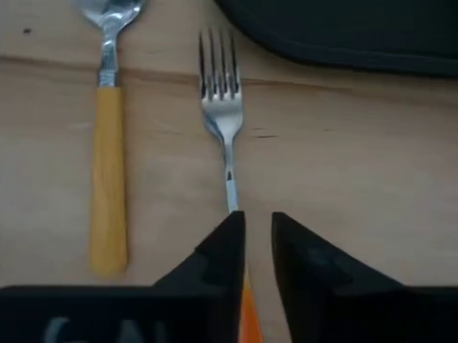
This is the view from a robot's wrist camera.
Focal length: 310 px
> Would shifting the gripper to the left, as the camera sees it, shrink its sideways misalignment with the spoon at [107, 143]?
Yes.
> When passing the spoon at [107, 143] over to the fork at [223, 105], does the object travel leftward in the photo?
No.
